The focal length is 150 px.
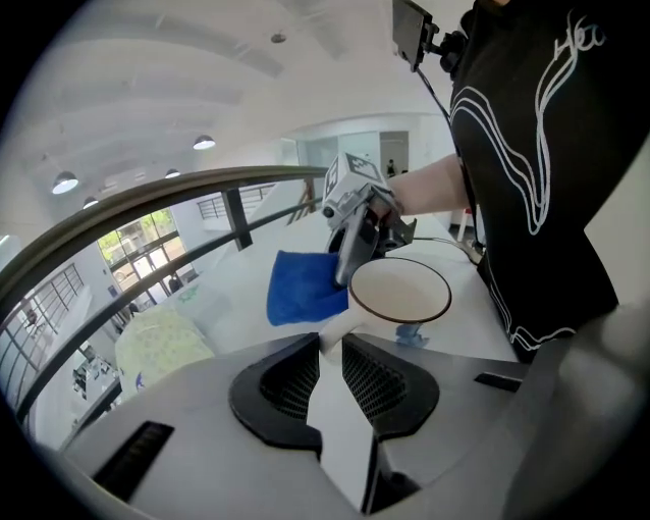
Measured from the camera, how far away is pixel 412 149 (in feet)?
10.27

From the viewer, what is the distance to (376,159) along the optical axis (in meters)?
3.80

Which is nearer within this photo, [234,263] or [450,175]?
[450,175]

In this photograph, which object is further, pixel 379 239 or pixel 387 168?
pixel 387 168

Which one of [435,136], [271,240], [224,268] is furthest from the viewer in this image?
[435,136]

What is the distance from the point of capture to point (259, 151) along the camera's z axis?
3.76 meters

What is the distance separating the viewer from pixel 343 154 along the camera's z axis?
0.588 ft

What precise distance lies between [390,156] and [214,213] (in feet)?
19.86

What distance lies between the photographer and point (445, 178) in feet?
0.60

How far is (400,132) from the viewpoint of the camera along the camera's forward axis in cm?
310.2

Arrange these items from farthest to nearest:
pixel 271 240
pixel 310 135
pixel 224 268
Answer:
pixel 310 135 > pixel 271 240 > pixel 224 268

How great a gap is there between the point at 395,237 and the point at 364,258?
3.18 inches

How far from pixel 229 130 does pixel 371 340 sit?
18.840 feet

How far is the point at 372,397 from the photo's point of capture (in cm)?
6.7

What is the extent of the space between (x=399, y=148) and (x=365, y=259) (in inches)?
190.76

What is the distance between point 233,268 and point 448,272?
47.8cm

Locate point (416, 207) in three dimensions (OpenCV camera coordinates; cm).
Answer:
(14.8, -8.6, 22.1)

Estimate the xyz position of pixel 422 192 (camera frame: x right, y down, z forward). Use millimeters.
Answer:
(151, -107, 205)

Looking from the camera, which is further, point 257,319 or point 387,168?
point 387,168

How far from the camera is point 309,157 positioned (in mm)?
4230

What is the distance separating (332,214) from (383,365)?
18.9 centimetres

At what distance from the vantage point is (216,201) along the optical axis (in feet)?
15.44

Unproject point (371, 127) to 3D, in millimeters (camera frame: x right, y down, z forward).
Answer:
(1160, -3384, 3132)
